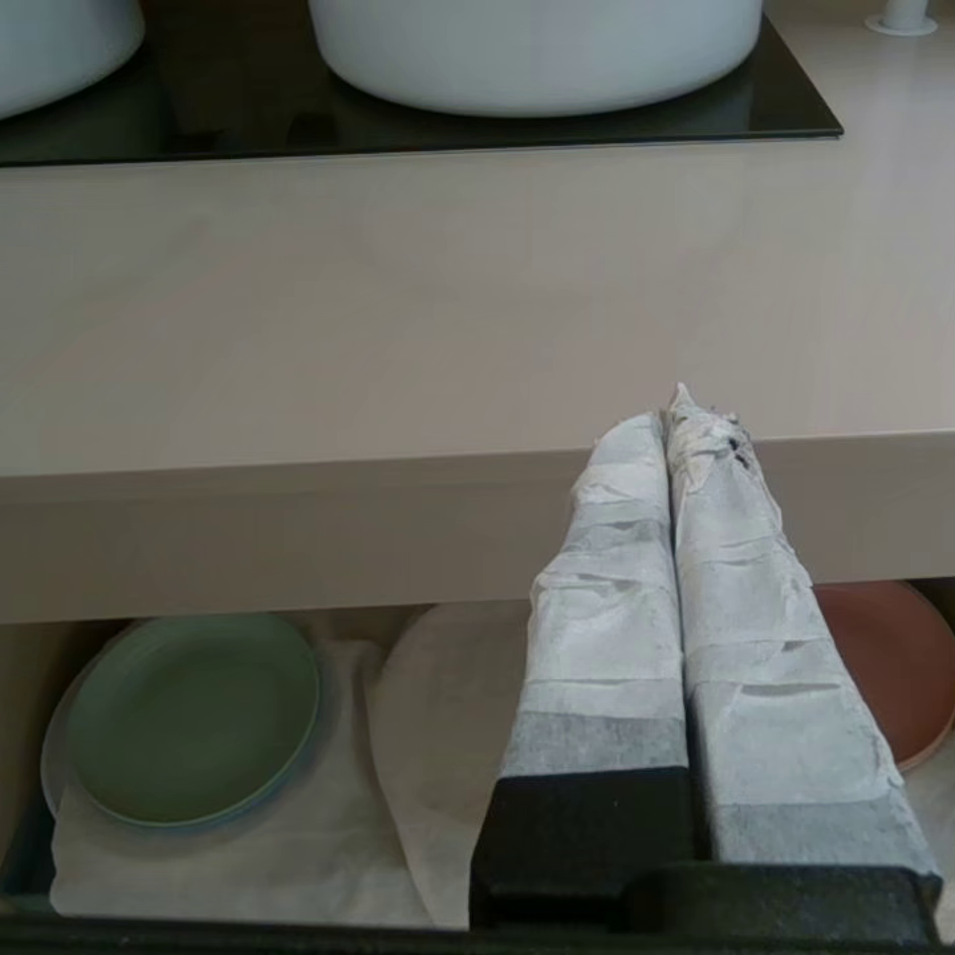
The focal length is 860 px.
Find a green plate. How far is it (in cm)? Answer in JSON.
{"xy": [199, 694], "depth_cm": 71.5}
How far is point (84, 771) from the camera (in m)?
0.656
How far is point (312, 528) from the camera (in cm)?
32.6
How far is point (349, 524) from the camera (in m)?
0.325
